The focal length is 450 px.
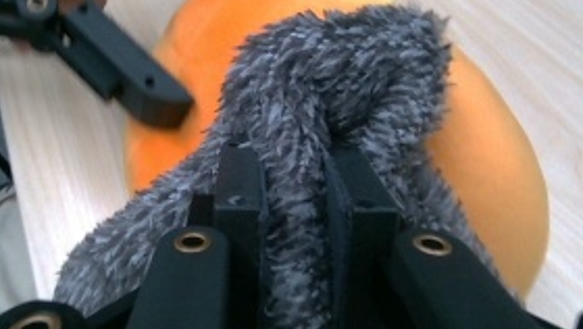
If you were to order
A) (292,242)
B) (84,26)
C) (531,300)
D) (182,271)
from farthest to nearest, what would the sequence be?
(531,300) > (84,26) > (292,242) > (182,271)

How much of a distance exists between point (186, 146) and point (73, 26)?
0.04 meters

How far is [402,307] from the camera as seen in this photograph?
0.225 feet

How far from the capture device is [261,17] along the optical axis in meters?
0.13

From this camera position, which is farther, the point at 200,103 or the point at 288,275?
the point at 200,103

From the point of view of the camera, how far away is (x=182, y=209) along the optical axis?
0.299 ft

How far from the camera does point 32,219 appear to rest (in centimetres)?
21.0

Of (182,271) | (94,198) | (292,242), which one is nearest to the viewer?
(182,271)

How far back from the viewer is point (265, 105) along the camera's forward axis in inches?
3.60

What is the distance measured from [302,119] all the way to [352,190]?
0.02 metres

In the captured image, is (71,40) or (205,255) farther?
(71,40)

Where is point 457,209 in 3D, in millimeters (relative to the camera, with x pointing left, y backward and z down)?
(-34, -100, 9)

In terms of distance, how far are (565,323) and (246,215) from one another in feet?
0.55

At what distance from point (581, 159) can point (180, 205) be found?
20.6 centimetres

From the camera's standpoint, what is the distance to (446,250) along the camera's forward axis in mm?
70

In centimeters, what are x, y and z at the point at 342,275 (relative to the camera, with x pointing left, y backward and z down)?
(-0.8, -7.7, 1.8)

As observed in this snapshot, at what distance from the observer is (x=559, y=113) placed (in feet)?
0.79

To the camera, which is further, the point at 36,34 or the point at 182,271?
the point at 36,34

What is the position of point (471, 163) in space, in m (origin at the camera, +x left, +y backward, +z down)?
(-0.042, -0.113, 0.000)

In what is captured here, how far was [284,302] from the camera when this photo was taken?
80 millimetres

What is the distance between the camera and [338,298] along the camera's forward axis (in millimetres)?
80
